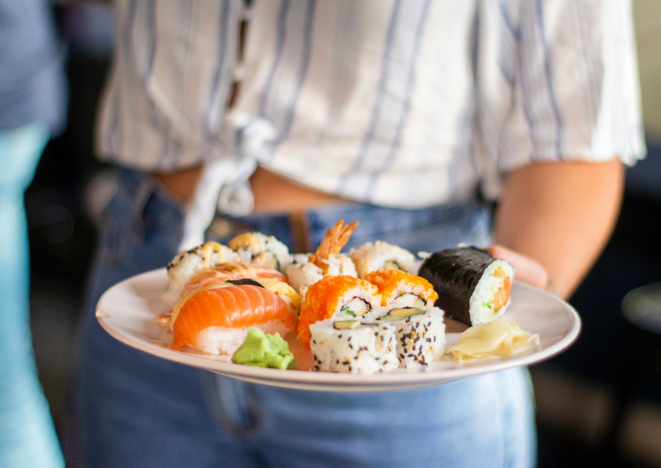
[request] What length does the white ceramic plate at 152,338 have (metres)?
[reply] 0.243 m
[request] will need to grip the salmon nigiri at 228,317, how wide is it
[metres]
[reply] 0.033 m
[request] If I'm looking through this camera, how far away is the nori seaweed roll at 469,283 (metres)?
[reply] 0.513 m
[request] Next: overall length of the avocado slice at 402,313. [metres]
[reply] 0.023 m
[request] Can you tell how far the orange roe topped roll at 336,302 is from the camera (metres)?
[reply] 0.475 m
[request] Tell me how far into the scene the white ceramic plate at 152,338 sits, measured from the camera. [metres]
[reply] 0.476 m
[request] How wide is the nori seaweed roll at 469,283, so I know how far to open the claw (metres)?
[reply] 0.043 m
